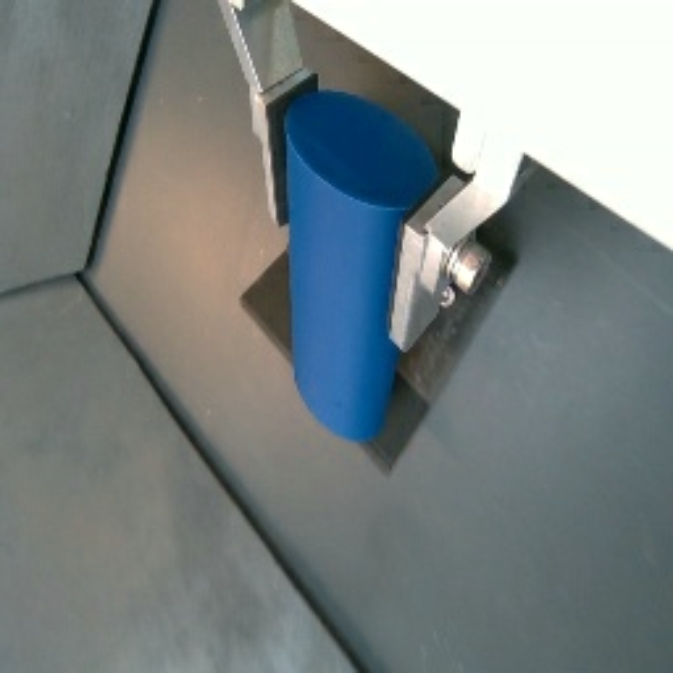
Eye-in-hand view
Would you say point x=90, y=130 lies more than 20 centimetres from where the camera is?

Yes.

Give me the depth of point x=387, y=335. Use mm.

Looks like 153 millimetres.

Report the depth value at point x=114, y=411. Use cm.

The camera is 34.0 centimetres from point x=114, y=411.

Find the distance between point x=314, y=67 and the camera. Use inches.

Around 9.9 inches.

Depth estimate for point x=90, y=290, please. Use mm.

The camera is 384 millimetres from point x=90, y=290.

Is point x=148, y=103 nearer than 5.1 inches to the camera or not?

No.

